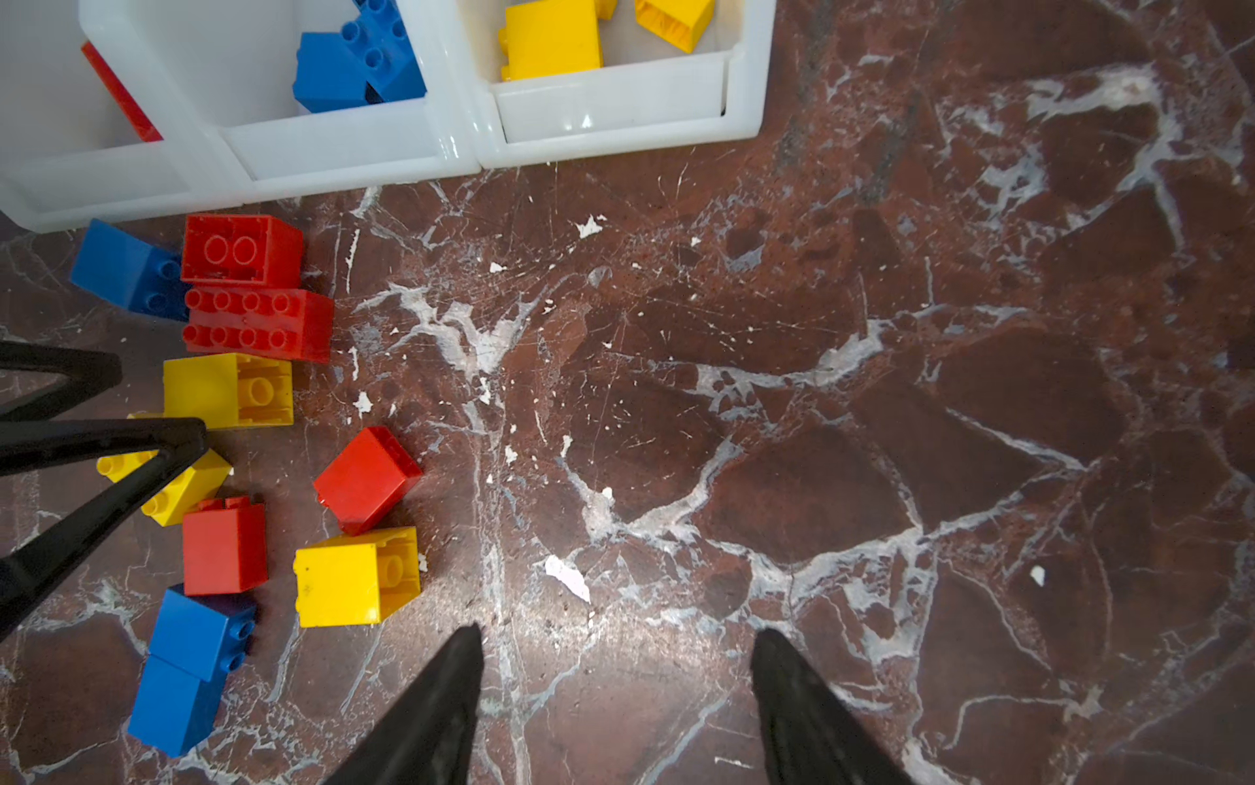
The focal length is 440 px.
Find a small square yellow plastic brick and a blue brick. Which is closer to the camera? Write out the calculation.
Small square yellow plastic brick: at (355, 574), depth: about 19.2 cm
Blue brick: at (124, 268), depth: about 21.3 cm
Compare the depths: 19.2 < 21.3
Answer: small square yellow plastic brick
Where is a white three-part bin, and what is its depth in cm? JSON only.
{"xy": [202, 58], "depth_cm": 18.6}
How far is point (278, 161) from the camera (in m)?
0.20
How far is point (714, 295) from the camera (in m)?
0.21
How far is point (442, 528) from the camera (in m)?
0.22
